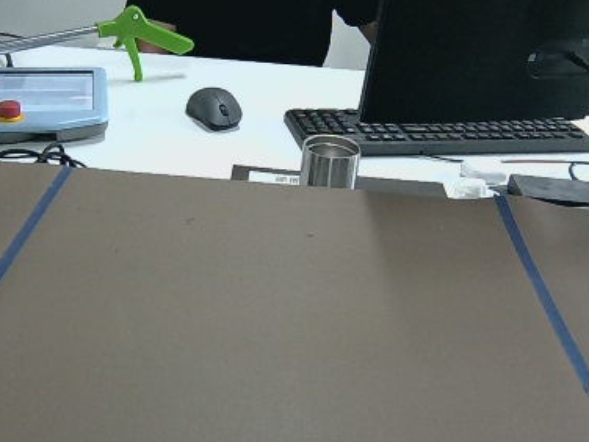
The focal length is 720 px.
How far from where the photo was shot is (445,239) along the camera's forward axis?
0.611 meters

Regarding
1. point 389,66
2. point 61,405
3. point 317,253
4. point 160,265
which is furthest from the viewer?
point 389,66

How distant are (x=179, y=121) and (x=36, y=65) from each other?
0.929ft

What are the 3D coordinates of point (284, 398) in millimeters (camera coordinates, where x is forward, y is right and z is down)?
(429, -6, 104)

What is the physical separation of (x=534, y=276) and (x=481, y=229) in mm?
72

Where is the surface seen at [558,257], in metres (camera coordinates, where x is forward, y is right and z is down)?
(0.603, 0.214, 0.030)

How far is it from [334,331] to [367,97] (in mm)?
302

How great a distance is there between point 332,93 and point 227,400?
840 millimetres

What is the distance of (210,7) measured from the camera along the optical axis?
139.9 centimetres

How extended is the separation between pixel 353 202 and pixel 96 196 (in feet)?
0.740

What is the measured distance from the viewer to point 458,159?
3.334 feet

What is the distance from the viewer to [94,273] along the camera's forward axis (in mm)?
517

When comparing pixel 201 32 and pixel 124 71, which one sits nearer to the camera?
pixel 124 71

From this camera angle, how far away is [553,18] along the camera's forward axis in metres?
0.722

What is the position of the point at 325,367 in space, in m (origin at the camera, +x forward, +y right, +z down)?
(0.456, 0.019, 0.091)

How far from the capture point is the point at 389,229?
61.7 centimetres

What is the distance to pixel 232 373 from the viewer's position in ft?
1.453

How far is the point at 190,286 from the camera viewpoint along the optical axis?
0.516m

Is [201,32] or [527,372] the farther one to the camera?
[201,32]

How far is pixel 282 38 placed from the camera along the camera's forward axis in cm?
143.9

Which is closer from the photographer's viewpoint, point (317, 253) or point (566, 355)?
point (566, 355)

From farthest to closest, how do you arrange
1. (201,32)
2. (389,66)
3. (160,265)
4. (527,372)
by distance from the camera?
(201,32) → (389,66) → (160,265) → (527,372)

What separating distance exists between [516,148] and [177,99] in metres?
0.508
